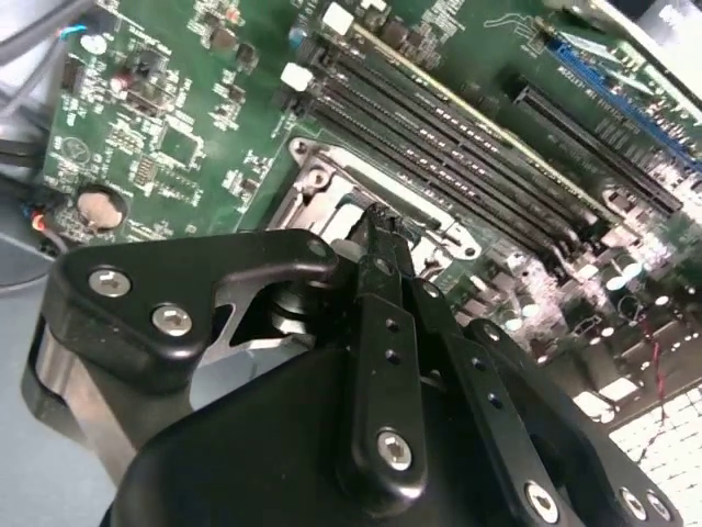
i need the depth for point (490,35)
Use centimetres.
Around 15.7 cm
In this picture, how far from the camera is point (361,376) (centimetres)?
Around 7.4 cm
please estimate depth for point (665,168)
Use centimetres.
Around 18.0 cm
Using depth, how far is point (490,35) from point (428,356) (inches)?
Around 4.8 in
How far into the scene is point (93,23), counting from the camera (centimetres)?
Around 16.2 cm
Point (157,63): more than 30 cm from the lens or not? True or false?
False
